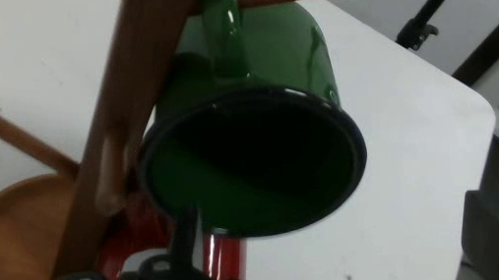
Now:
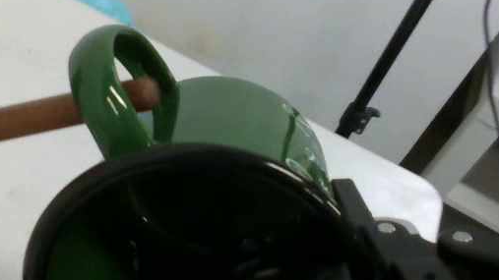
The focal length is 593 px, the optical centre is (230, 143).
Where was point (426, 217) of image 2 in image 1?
[480, 130]
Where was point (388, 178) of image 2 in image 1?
[448, 91]
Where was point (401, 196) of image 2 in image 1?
[458, 108]
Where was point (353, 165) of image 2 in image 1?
[417, 77]
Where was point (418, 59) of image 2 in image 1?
out of view
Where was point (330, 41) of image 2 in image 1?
out of view
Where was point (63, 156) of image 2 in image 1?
hidden
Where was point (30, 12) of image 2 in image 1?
out of view
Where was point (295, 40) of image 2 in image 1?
out of view
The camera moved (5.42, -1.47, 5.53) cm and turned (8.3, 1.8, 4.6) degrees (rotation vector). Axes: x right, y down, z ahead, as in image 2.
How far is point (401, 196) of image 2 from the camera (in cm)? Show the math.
Match in image 1: (458, 108)
Lens distortion: small
Corrected for the turn = (458, 108) rotated by (-8.3, -1.8, -4.6) degrees = (437, 177)
Disparity in x = 437 - 401 = 36 px
Pixels from centre = 437 - 230 = 207 px
Depth = (focal length * move right - pixels from centre * move ahead) / disparity = (593 * 5.42 - 207 * 5.53) / 36 = (3214.06 - 1144.71) / 36 = 2069.35 / 36 = 57.5 cm
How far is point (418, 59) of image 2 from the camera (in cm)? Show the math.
Match in image 1: out of view, so can't triangulate
Depth by eye ≈ 103.1 cm
